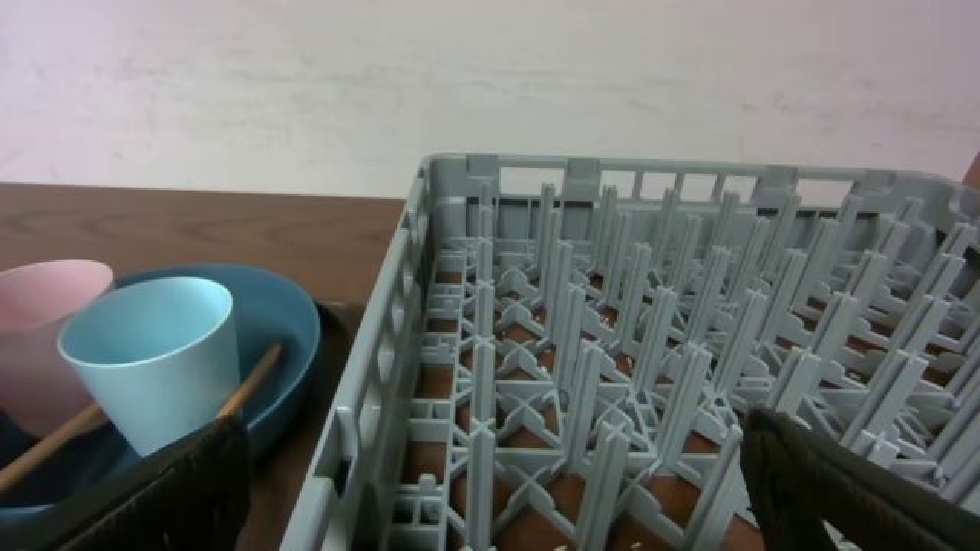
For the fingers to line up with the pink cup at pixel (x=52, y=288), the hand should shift 0.26 m to the left.
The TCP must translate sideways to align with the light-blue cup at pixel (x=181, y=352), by 0.14 m to the left.
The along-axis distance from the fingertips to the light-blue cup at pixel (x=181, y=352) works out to 0.12 m.
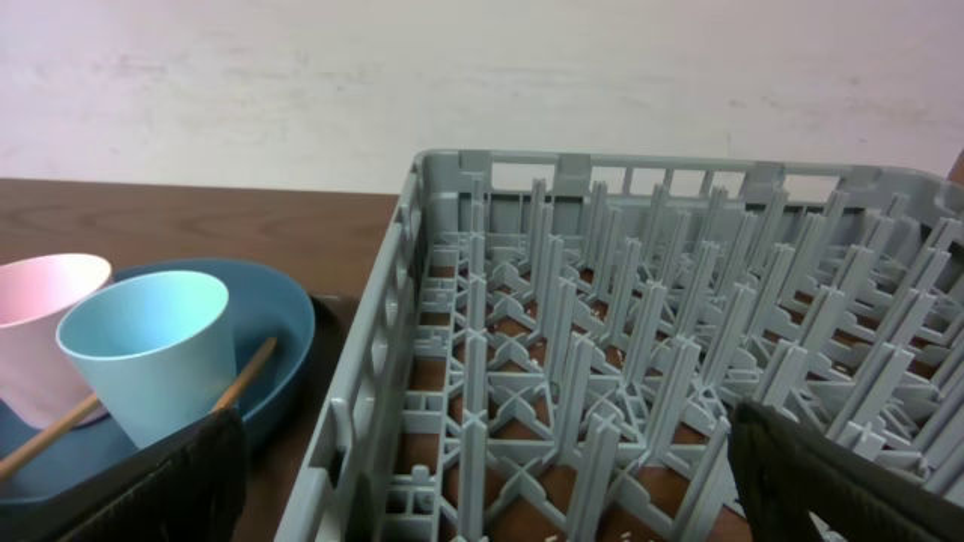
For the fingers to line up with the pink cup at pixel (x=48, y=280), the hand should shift 0.26 m to the left.
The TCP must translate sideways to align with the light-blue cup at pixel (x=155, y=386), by 0.16 m to the left.
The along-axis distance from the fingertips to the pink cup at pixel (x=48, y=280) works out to 0.19 m.
